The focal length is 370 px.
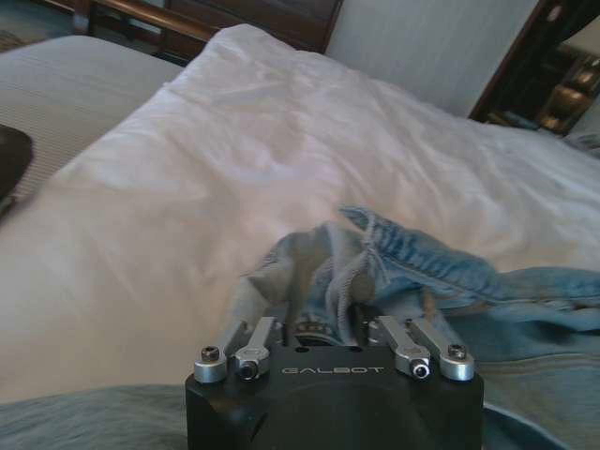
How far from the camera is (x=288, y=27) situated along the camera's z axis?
2.580 m

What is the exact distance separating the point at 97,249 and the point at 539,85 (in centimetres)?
384.0

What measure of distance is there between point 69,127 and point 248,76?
36.6 centimetres

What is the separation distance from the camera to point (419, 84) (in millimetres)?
3314

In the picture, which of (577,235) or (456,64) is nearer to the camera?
(577,235)

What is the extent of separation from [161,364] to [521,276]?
33.4 cm

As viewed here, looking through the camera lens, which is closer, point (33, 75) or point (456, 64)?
point (33, 75)

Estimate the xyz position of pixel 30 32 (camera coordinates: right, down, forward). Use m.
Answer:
(-1.622, -1.184, 2.205)

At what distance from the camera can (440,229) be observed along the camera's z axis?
1.692 ft

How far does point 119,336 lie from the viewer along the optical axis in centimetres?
20.2

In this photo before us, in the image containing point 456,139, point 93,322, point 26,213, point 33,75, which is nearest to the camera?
point 93,322

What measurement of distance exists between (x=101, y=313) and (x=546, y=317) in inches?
13.85

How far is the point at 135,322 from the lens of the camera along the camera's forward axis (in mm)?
213

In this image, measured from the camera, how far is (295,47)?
8.702ft

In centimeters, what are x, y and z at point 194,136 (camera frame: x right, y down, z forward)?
(-12.5, -10.9, 43.2)

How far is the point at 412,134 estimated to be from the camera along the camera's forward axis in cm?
90.3

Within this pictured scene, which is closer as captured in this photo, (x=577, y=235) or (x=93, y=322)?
(x=93, y=322)

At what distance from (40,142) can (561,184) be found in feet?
4.184

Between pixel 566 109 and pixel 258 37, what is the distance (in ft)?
6.453

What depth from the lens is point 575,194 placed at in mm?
958

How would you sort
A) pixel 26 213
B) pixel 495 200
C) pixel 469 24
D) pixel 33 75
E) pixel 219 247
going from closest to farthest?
pixel 26 213
pixel 219 247
pixel 495 200
pixel 33 75
pixel 469 24

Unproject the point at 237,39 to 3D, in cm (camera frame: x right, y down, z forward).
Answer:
(-17.3, -51.8, 100.4)

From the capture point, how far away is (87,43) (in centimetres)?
112.2
